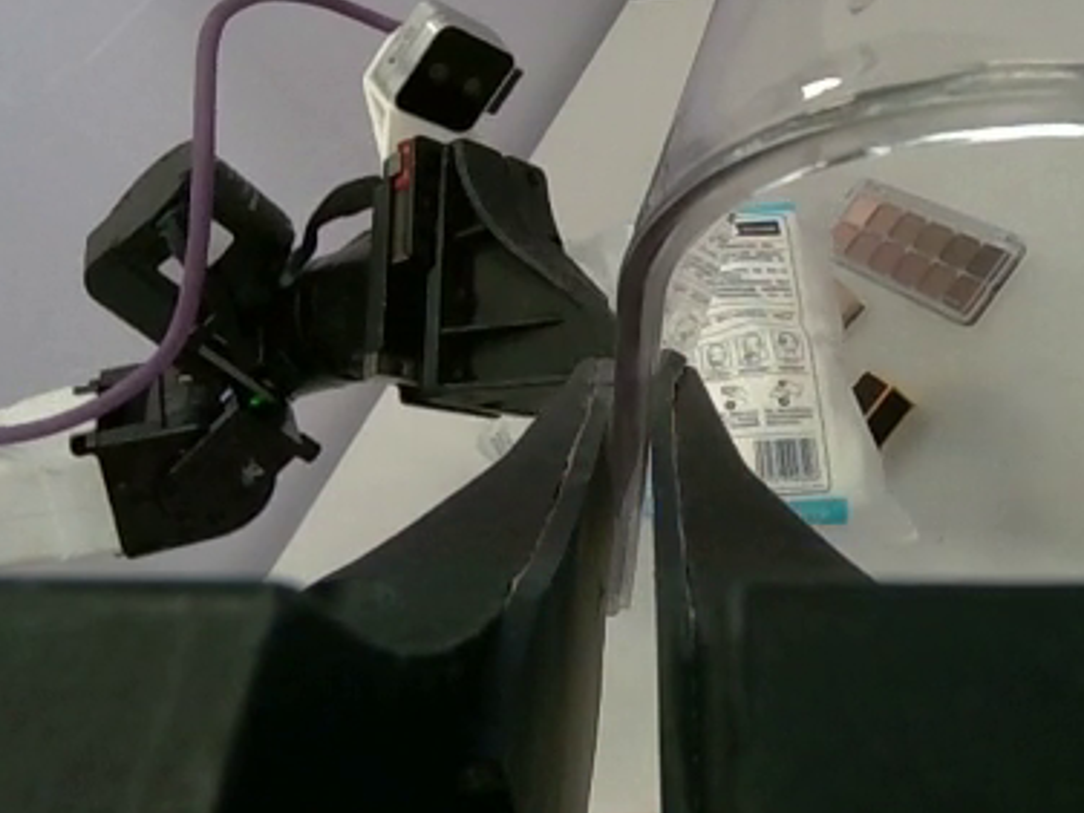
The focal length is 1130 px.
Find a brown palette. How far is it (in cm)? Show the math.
Position in the image: (947, 260)
Edge pixels: (903, 292), (944, 209)
Size in pixels = √((944 − 903)² + (292 − 209)²) = 93 px
Physical size ≈ 5.3 cm
Distance = focal length × physical size ÷ size in pixels = 1130 × 5.3 ÷ 93 = 64.4 cm
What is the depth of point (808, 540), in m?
0.089
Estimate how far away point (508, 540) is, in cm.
8.9
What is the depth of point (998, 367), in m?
0.551
